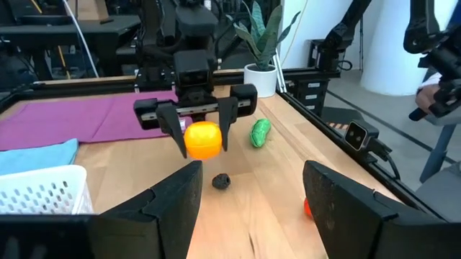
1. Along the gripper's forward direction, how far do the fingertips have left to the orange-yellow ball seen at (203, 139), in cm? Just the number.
19.6
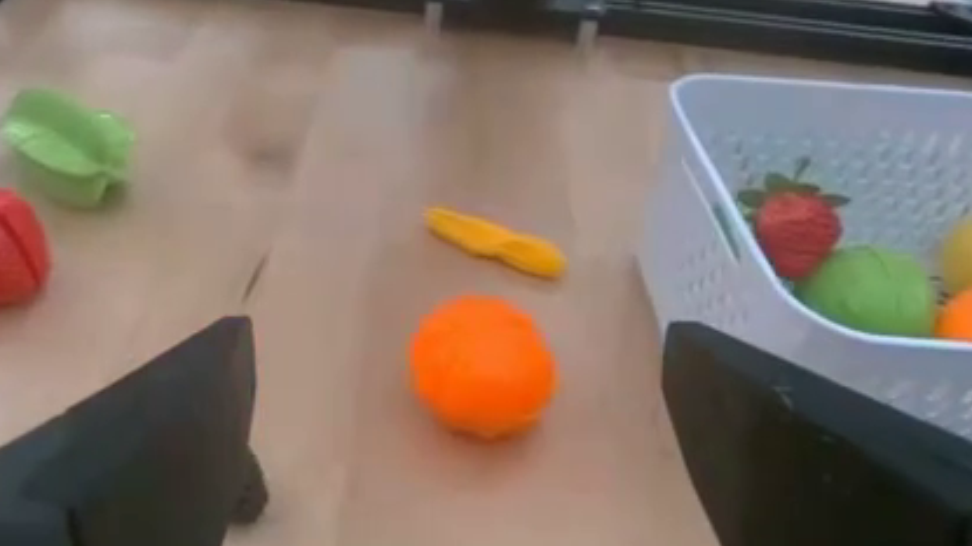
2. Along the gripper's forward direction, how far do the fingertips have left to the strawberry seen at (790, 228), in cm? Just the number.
20.7
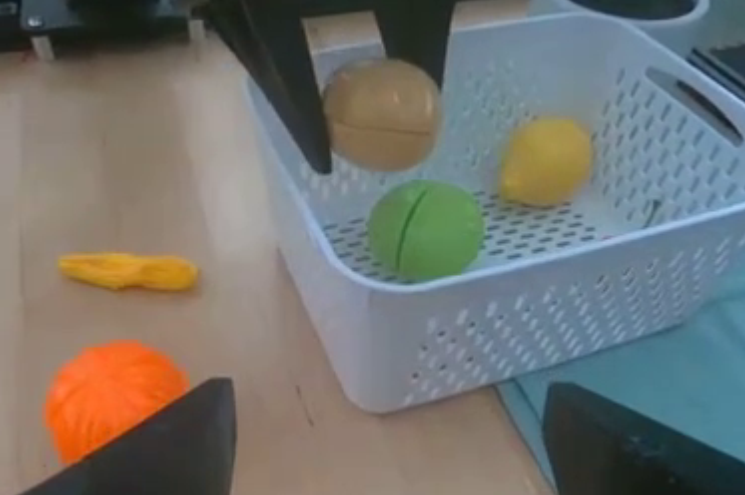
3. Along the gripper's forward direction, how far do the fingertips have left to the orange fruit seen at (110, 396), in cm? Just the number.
10.6
